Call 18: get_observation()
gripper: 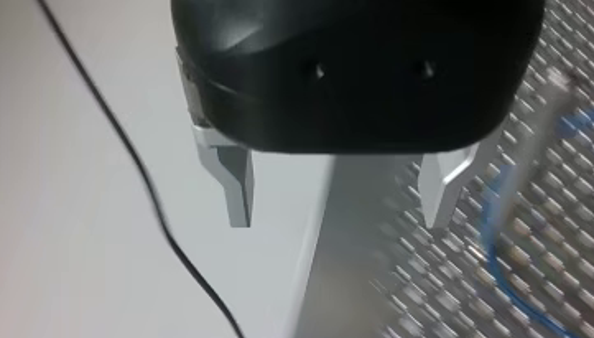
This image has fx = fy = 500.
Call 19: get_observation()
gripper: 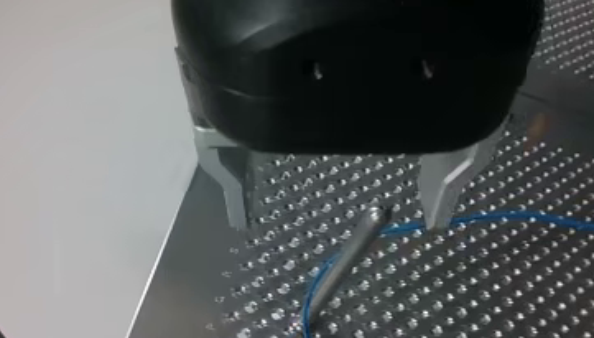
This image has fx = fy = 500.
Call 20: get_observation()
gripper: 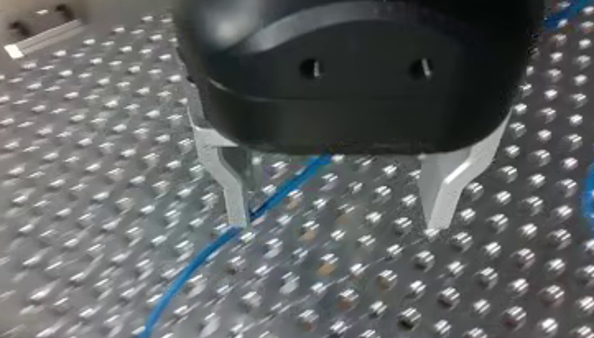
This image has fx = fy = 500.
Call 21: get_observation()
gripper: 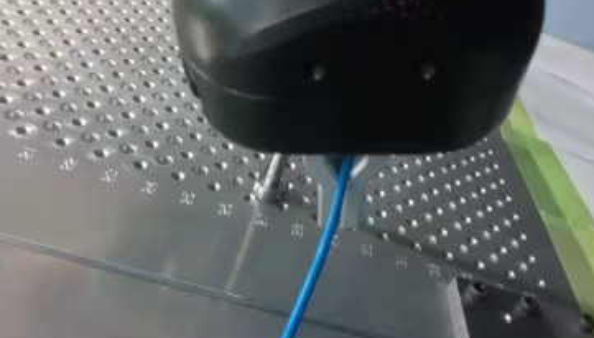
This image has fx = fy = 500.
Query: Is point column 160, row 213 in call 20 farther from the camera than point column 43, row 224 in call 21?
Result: yes
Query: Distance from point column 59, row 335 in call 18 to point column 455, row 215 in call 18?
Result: around 0.275 metres
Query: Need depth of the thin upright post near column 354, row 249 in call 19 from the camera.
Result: around 0.251 metres
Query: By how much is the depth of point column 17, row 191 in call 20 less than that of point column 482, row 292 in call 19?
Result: 0.130 metres
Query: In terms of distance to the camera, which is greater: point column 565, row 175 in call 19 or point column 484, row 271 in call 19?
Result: point column 565, row 175 in call 19
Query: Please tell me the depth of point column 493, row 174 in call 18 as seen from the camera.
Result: around 0.353 metres
